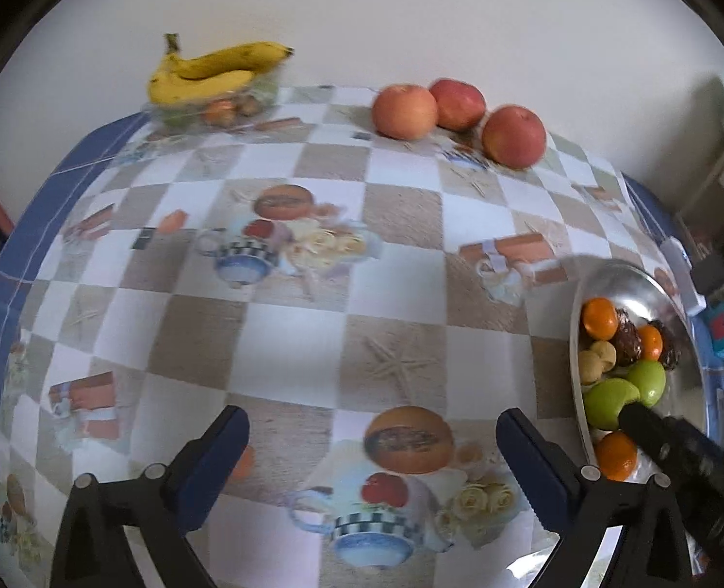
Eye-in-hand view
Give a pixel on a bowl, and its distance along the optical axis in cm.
[622, 275], 19.8 cm

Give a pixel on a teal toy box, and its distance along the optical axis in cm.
not visible

